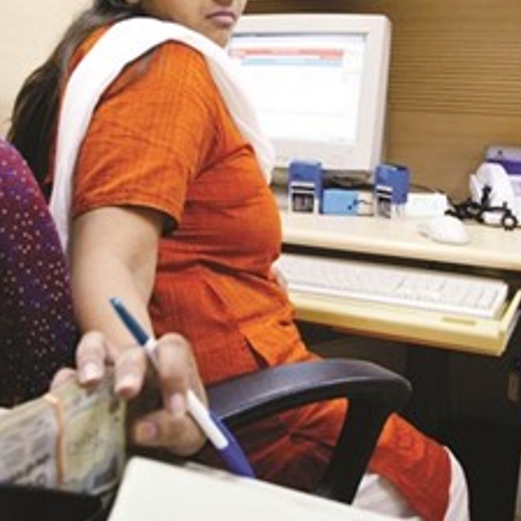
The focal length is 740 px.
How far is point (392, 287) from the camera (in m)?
1.22
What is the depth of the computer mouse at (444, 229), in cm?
136.4
